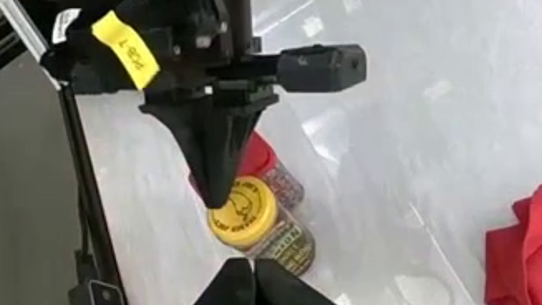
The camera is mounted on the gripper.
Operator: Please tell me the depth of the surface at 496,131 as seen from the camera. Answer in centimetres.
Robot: 44.9 centimetres
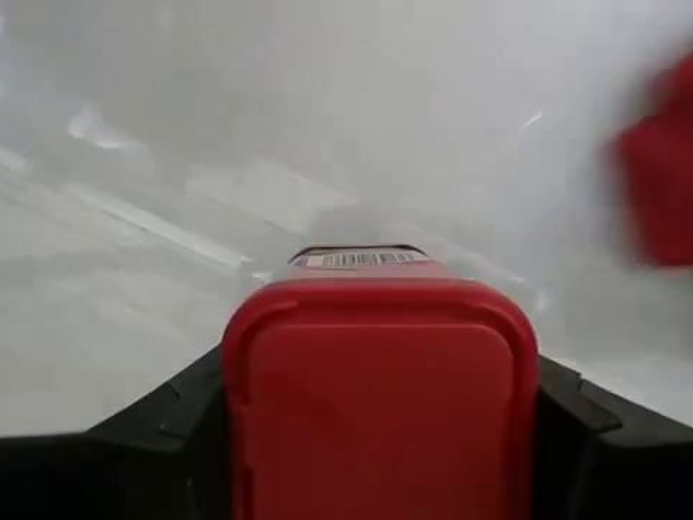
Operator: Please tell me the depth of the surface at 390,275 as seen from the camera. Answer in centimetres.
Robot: 7.8 centimetres
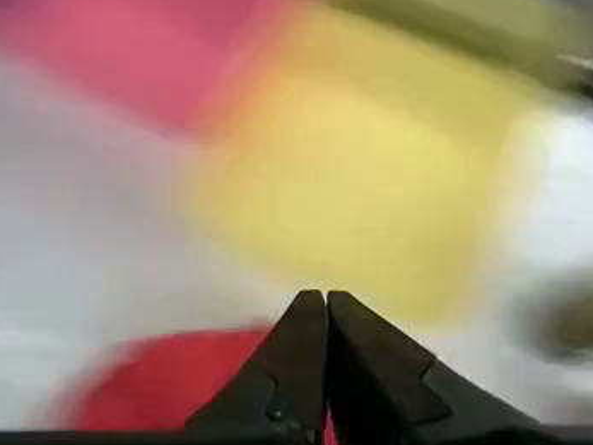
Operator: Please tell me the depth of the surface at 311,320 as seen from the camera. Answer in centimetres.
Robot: 8.9 centimetres
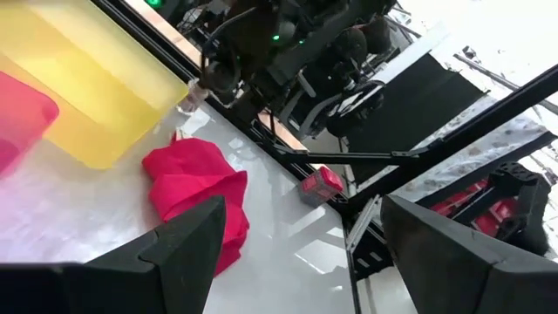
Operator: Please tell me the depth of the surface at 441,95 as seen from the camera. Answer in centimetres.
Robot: 310.5 centimetres
